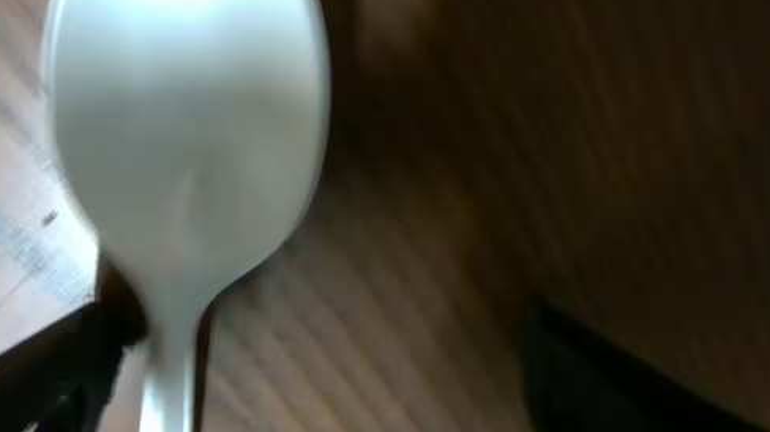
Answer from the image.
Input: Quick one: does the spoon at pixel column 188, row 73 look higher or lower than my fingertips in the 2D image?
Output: Higher
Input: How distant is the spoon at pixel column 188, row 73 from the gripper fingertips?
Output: Approximately 0.054 m
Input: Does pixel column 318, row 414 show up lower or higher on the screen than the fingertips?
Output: Lower
